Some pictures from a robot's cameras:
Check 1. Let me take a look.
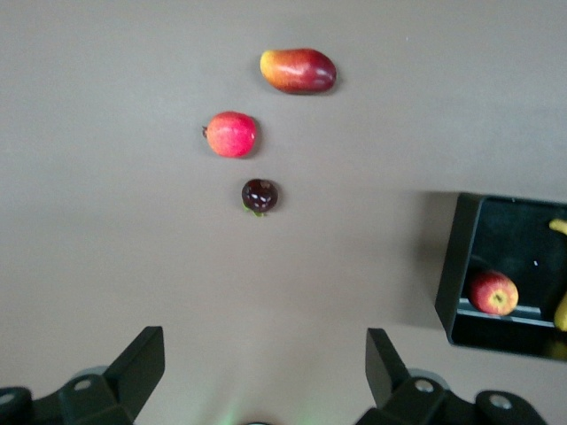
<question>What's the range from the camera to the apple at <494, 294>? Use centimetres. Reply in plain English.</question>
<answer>The estimated depth of the apple at <494, 294> from the camera is 54.3 centimeters.</answer>
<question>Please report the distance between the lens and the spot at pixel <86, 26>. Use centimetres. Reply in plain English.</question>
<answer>The depth of the spot at pixel <86, 26> is 59.2 centimeters.</answer>
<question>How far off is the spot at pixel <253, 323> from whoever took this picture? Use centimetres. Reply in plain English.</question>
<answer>The range from the camera to the spot at pixel <253, 323> is 67.1 centimeters.</answer>
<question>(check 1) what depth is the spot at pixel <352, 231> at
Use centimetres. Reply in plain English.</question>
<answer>From where the picture was taken, the spot at pixel <352, 231> is about 61.5 centimeters away.</answer>
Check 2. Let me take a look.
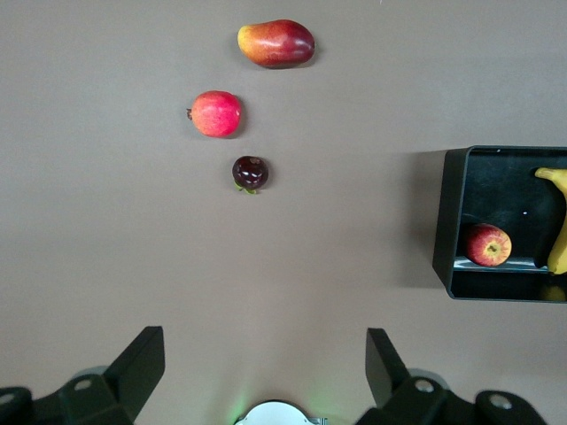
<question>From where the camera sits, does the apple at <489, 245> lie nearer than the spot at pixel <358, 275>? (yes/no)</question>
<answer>yes</answer>
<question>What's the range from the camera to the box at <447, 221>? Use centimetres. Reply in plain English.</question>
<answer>The box at <447, 221> appears at a camera distance of 56.4 centimeters.</answer>
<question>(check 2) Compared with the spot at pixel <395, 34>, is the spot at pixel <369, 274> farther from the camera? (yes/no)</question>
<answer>yes</answer>
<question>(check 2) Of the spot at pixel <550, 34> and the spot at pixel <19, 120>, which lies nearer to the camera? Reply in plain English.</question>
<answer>Looking at the spot at pixel <550, 34> and the spot at pixel <19, 120>, what sits nearer the lens is the spot at pixel <550, 34>.</answer>
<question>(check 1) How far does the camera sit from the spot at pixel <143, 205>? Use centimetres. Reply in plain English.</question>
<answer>Measured from the camera, the spot at pixel <143, 205> is 64.7 centimeters away.</answer>
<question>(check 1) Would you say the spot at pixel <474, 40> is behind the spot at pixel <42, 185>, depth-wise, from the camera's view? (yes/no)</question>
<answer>no</answer>
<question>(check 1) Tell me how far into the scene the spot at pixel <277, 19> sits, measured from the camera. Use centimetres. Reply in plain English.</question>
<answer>The spot at pixel <277, 19> is at a depth of 55.8 centimeters.</answer>
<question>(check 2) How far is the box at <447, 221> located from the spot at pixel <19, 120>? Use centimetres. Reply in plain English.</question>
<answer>Taking depth into account, the box at <447, 221> and the spot at pixel <19, 120> are 78.1 centimeters apart.</answer>
